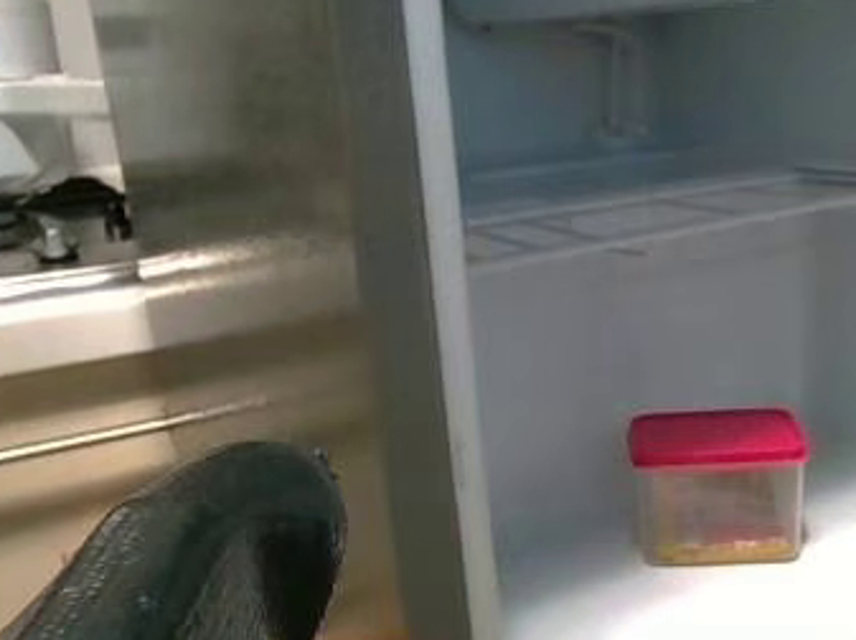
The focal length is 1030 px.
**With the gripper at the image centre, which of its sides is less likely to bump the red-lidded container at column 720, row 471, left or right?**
Left

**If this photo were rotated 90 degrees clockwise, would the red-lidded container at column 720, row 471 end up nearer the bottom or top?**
Bottom

